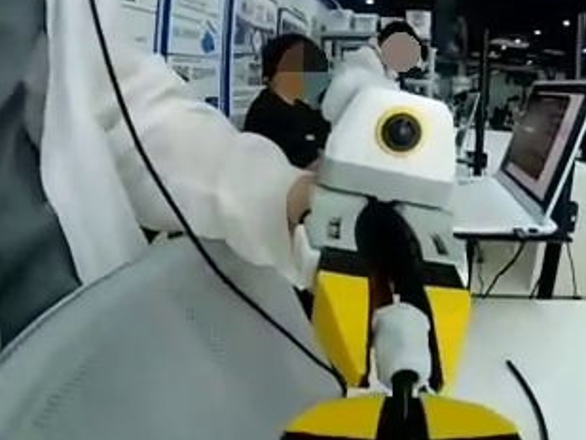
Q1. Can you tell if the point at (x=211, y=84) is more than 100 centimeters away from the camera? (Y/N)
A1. Y

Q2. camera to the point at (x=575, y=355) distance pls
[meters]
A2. It's about 0.428 meters away.

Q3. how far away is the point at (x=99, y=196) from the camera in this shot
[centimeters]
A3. Roughly 27.8 centimeters from the viewpoint.

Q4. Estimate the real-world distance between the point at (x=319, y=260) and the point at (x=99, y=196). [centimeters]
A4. 18.8 centimeters

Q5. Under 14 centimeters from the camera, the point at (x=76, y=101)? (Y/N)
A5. N

